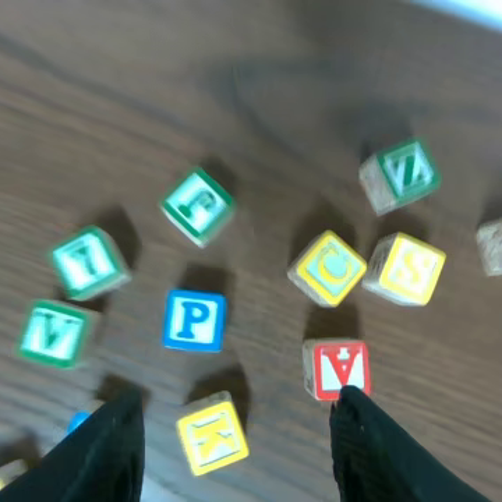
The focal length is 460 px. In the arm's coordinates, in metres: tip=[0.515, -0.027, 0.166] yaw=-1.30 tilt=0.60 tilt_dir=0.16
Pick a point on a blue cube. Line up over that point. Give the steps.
Blue cube: pixel (195, 308)
Going straight down, the gripper lands at: (211, 354)
Gap right in the image ~ -0.009 m
Gap up in the image ~ 0.023 m
Image right, in the arm's axes = (cos(yaw), sin(yaw)) = (cos(-1.30), sin(-1.30)) = (0.267, -0.964)
Image up, in the arm's axes = (-sin(yaw), cos(yaw)) = (0.964, 0.267)
Move = gap right * image right + gap up * image up = -0.009 * (0.267, -0.964) + 0.023 * (0.964, 0.267) = (0.020, 0.015) m
New position = tip + move = (0.515, -0.027) + (0.020, 0.015) = (0.535, -0.012) m
Length of the move = sqrt(0.020**2 + 0.015**2) = 0.025 m
Lined up already (within 0.02 m)? 0.025 >= 0.02, so no
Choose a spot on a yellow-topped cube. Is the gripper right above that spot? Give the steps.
Yellow-topped cube: pixel (325, 272)
Going straight down, the gripper lands at: (211, 354)
Gap right in the image ~ 0.060 m
Gap up in the image ~ 0.044 m
Image right, in the arm's axes = (cos(yaw), sin(yaw)) = (cos(-1.30), sin(-1.30)) = (0.267, -0.964)
Image up, in the arm's axes = (-sin(yaw), cos(yaw)) = (0.964, 0.267)
Move = gap right * image right + gap up * image up = 0.060 * (0.267, -0.964) + 0.044 * (0.964, 0.267) = (0.058, -0.046) m
New position = tip + move = (0.515, -0.027) + (0.058, -0.046) = (0.573, -0.073) m
Length of the move = sqrt(0.058**2 + (-0.046)**2) = 0.074 m
Lined up (within 0.02 m)? 0.074 >= 0.02, so no
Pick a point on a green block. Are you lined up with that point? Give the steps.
Green block: pixel (59, 328)
Going straight down, the gripper lands at: (211, 354)
Gap right in the image ~ -0.079 m
Gap up in the image ~ 0.013 m
Image right, in the arm's axes = (cos(yaw), sin(yaw)) = (cos(-1.30), sin(-1.30)) = (0.267, -0.964)
Image up, in the arm's axes = (-sin(yaw), cos(yaw)) = (0.964, 0.267)
Move = gap right * image right + gap up * image up = -0.079 * (0.267, -0.964) + 0.013 * (0.964, 0.267) = (-0.009, 0.080) m
New position = tip + move = (0.515, -0.027) + (-0.009, 0.080) = (0.506, 0.053) m
Length of the move = sqrt((-0.009)**2 + 0.080**2) = 0.081 m
Lined up (within 0.02 m)? 0.081 >= 0.02, so no
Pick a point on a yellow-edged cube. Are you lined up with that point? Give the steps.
Yellow-edged cube: pixel (406, 264)
Going straight down, the gripper lands at: (211, 354)
Gap right in the image ~ 0.105 m
Gap up in the image ~ 0.049 m
Image right, in the arm's axes = (cos(yaw), sin(yaw)) = (cos(-1.30), sin(-1.30)) = (0.267, -0.964)
Image up, in the arm's axes = (-sin(yaw), cos(yaw)) = (0.964, 0.267)
Move = gap right * image right + gap up * image up = 0.105 * (0.267, -0.964) + 0.049 * (0.964, 0.267) = (0.075, -0.088) m
New position = tip + move = (0.515, -0.027) + (0.075, -0.088) = (0.590, -0.115) m
Length of the move = sqrt(0.075**2 + (-0.088)**2) = 0.116 m
Lined up (within 0.02 m)? 0.116 >= 0.02, so no
